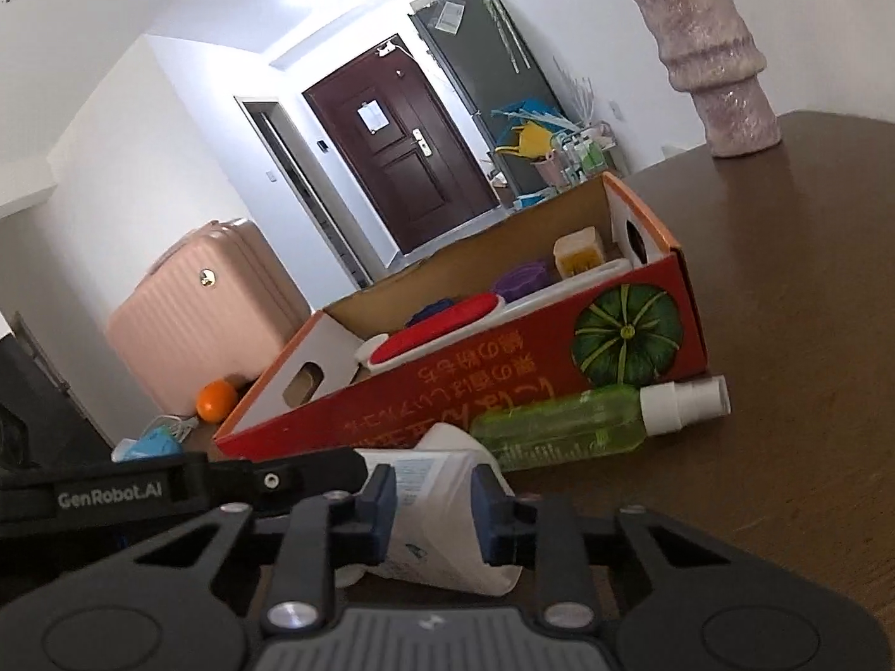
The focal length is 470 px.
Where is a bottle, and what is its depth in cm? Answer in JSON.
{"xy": [612, 419], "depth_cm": 19.8}
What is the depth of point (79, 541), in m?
0.101
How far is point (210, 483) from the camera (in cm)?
12.6
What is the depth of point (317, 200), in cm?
387.3
